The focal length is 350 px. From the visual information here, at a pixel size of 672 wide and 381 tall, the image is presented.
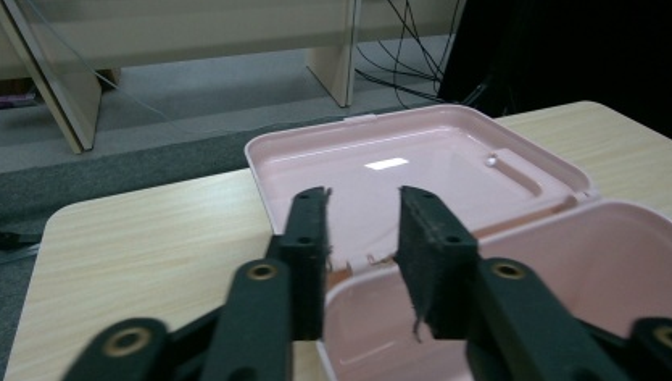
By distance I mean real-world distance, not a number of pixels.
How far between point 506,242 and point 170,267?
273mm

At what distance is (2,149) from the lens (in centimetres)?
142.5

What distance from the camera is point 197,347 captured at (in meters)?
0.07

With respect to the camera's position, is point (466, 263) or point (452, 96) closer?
point (466, 263)

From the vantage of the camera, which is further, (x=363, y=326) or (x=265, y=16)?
(x=265, y=16)

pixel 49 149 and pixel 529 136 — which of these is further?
pixel 49 149

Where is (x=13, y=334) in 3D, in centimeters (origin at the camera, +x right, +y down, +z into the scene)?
(-81.2, 36.4, 87.4)

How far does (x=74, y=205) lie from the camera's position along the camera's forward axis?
1.180ft

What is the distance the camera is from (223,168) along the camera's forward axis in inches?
54.51

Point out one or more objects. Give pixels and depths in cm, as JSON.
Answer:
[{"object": "lid", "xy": [413, 167], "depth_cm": 32.2}]

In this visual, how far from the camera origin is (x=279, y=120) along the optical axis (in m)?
1.66

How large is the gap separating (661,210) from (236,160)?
50.86 inches

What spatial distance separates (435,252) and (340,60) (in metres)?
1.69

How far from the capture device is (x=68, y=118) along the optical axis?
52.94 inches

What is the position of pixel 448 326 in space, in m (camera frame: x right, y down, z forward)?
(0.025, 0.031, 0.078)

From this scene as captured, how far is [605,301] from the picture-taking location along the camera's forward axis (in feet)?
0.82

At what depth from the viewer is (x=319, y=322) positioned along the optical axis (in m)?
0.08

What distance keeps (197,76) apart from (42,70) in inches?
32.43
